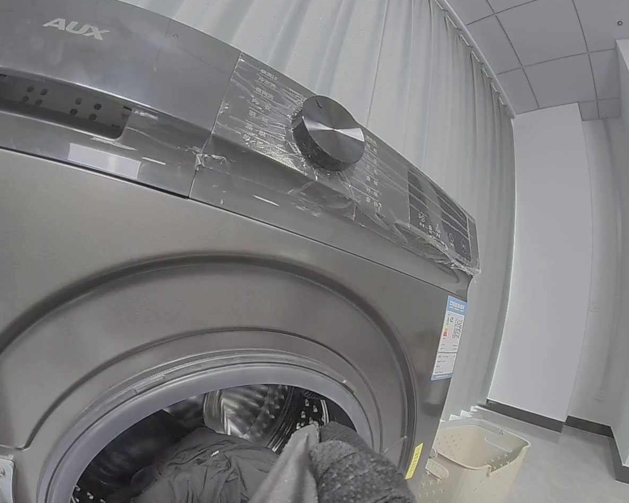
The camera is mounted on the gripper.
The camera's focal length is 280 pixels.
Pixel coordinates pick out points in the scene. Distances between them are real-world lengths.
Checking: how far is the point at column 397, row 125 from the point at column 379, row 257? 112.9 cm
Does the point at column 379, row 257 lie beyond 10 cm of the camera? yes
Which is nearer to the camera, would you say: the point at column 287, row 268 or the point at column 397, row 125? the point at column 287, row 268
